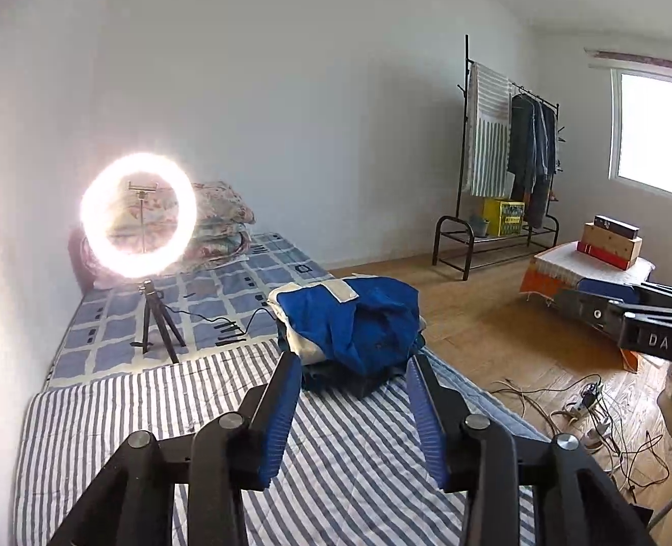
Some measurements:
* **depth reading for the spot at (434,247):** 7 ft
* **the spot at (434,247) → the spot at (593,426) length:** 5 ft
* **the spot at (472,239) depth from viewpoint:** 6 ft
